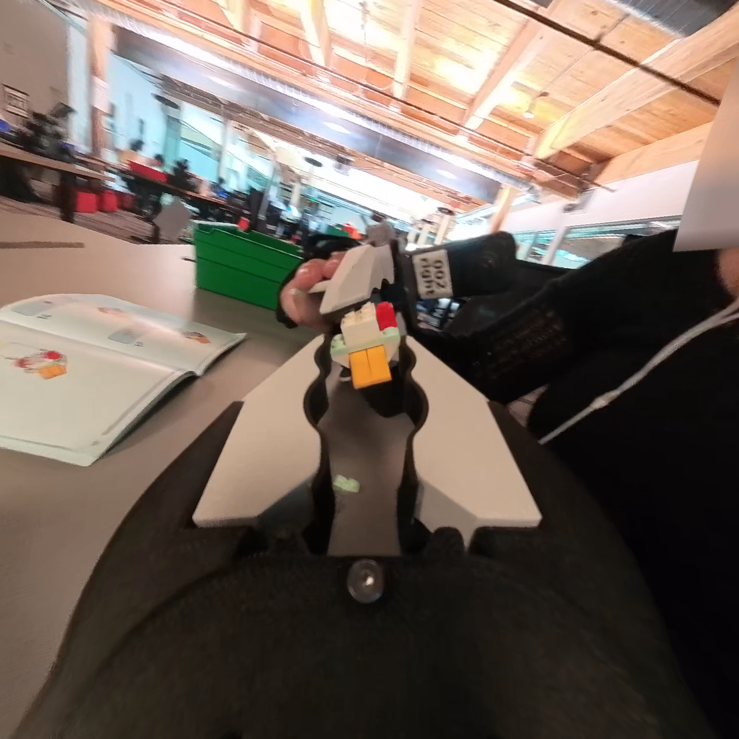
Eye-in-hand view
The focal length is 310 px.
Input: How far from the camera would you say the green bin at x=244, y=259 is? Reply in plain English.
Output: The depth is 503 millimeters.
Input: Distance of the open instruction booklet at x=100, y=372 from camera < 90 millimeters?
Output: no
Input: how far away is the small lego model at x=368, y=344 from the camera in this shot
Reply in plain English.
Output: It's about 135 millimeters away.
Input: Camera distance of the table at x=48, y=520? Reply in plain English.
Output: That's 142 millimeters.
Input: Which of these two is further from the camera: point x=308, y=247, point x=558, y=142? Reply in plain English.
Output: Probably point x=558, y=142.
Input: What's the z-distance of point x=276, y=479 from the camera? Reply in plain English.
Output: 71 millimeters.
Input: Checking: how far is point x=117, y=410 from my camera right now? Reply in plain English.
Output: It's 201 millimeters away.
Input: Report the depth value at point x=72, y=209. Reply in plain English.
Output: Roughly 2753 millimeters from the viewpoint.
